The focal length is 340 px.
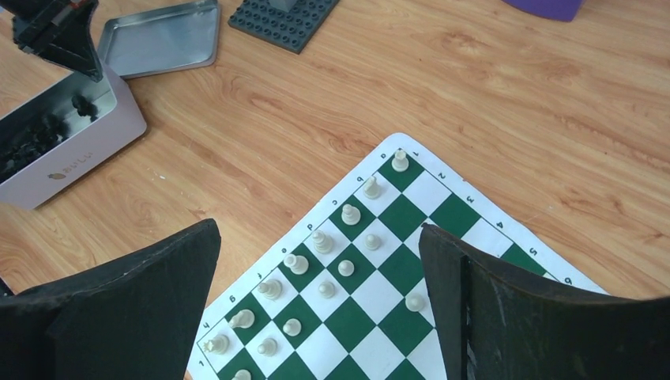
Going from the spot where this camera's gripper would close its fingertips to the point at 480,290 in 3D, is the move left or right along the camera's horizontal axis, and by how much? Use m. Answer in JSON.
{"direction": "right", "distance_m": 0.044}

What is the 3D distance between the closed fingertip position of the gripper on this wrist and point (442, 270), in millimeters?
56

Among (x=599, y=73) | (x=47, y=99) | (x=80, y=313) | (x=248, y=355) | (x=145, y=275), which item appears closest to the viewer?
(x=80, y=313)

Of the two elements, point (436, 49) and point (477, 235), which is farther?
point (436, 49)

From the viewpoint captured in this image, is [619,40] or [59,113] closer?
[619,40]

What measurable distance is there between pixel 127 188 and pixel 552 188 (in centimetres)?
48.7

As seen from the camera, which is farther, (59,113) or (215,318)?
(59,113)

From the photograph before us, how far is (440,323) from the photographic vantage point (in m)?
0.120

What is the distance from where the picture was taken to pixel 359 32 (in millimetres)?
444

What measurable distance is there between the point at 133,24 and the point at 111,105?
0.501ft

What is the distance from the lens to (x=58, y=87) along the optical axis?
453 millimetres

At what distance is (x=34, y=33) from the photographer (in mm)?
365

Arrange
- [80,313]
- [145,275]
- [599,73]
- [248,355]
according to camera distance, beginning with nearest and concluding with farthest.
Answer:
[80,313], [145,275], [248,355], [599,73]

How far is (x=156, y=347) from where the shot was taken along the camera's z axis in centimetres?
9.6

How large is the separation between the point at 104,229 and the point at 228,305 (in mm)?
195

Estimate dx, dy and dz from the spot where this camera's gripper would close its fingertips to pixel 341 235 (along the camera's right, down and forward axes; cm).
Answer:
(1.6, 3.1, 20.6)

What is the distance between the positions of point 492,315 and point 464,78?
1.209 feet

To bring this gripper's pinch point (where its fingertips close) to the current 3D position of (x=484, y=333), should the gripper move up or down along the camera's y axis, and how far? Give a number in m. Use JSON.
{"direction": "down", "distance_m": 0.019}

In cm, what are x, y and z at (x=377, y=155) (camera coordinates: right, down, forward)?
(5.1, -3.6, 37.9)

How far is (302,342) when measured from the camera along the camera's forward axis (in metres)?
0.326

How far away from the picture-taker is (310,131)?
15.99 inches

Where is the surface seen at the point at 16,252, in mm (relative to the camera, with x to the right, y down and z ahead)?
(-397, 81, 424)

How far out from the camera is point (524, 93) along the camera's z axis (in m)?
0.374

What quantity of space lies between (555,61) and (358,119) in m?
0.232

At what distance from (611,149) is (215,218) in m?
0.425

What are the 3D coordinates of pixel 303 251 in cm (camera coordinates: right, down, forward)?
(-3.0, 6.6, 35.7)

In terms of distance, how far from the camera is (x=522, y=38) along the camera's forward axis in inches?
15.64
